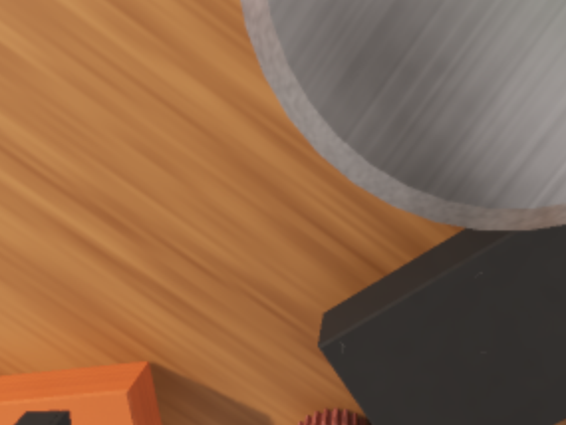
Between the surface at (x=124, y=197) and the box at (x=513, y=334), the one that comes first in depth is the box at (x=513, y=334).
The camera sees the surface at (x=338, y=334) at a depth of 0.194 metres.
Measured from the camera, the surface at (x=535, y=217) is 0.101 metres away.
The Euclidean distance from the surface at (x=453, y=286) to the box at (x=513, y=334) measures 0.021 metres.
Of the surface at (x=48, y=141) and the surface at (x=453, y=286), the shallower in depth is the surface at (x=453, y=286).
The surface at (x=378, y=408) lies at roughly 0.197 metres from the camera.
